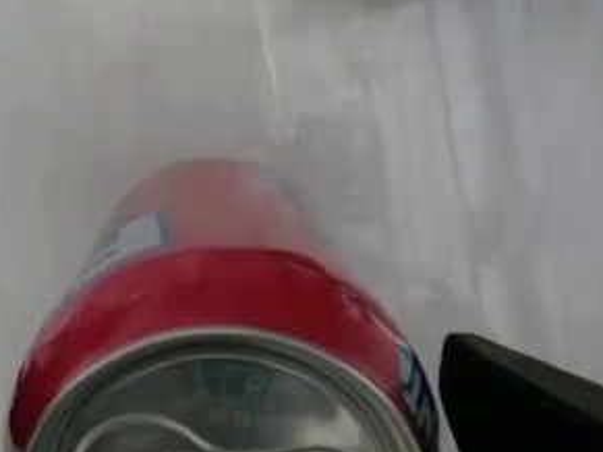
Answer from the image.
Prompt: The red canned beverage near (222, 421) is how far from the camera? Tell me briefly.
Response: Close to 8.5 cm.

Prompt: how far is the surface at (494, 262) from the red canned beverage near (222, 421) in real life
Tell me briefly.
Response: I'd say 14.5 cm.

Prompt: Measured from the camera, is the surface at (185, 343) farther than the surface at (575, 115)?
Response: No

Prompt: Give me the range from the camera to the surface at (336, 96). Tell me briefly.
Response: Around 19.7 cm.

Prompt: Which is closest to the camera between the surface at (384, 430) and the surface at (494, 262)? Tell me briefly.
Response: The surface at (384, 430), I think.

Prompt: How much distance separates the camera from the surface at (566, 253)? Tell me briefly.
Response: 21.7 cm.

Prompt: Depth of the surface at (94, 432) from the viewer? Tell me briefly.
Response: 8.2 cm.

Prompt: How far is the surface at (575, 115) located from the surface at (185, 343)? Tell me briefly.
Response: It's about 15.9 cm.

